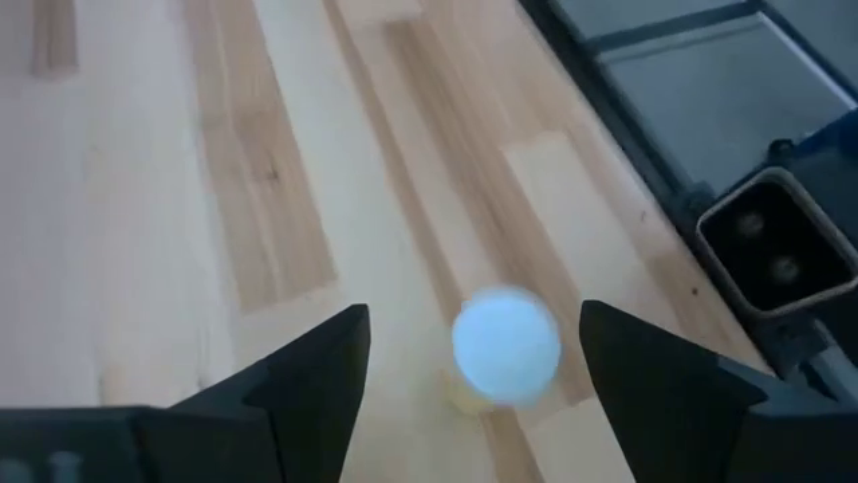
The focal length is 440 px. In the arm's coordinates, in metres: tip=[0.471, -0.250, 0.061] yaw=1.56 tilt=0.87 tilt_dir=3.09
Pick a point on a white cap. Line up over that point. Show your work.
White cap: at (504, 328)
Spot straight below the gripper: (473, 322)
Error right in the picture: about 0.008 m
Error up in the picture: about -0.002 m
Picture right, in the arm's axes = (cos(yaw), sin(yaw)) = (cos(1.56), sin(1.56)) = (0.011, 1.000)
Picture up, in the arm's axes = (-sin(yaw), cos(yaw)) = (-1.000, 0.011)
Move = error right * picture right + error up * picture up = 0.008 * (0.011, 1.000) + (-0.002) * (-1.000, 0.011) = (0.002, 0.008) m
New position = tip + move = (0.471, -0.250) + (0.002, 0.008) = (0.473, -0.242) m
Distance to move = sqrt(0.002^2 + 0.008^2) = 0.008 m
Lined up before moving (within 0.02 m)? 0.008 < 0.02, so yes
